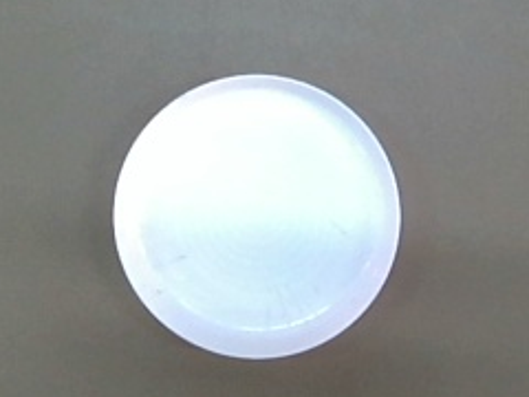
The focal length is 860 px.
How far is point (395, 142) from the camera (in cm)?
56.7
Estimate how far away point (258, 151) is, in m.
0.564
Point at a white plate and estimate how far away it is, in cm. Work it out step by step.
Location: (256, 210)
Edge pixels: (115, 217), (400, 217)
Size in pixels = 400 - 115 = 285 px
Actual size ≈ 18.7 cm
Distance from the camera = focal length × actual size / size in pixels = 860 × 18.7 / 285 = 56.4 cm
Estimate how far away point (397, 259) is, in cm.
57.3
